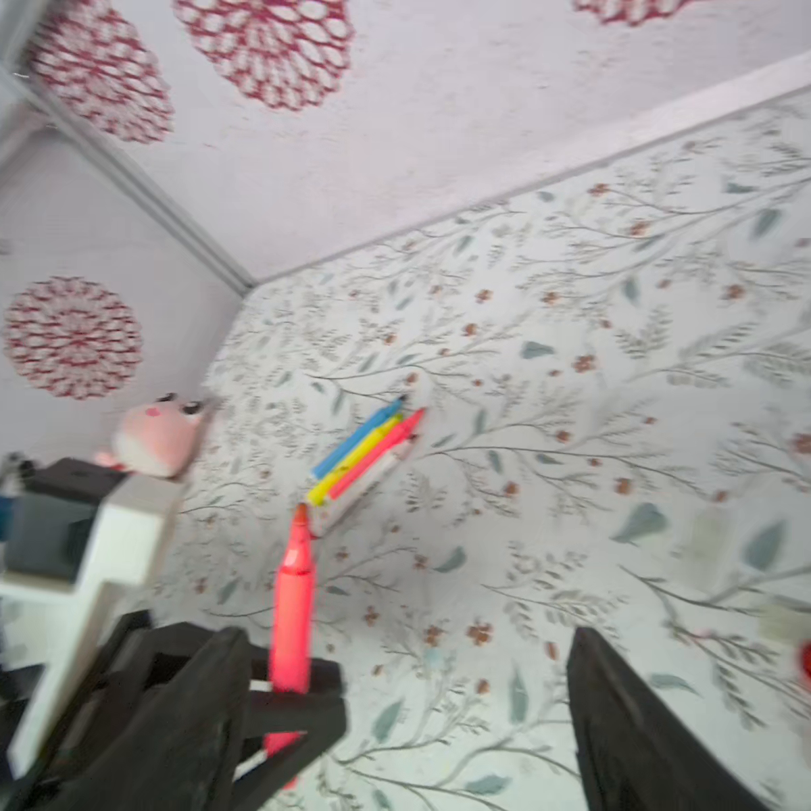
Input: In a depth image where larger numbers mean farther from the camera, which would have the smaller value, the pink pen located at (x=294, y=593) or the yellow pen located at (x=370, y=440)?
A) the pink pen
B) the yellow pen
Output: A)
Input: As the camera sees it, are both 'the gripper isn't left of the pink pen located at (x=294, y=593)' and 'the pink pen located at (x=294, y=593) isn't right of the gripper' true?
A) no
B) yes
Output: B)
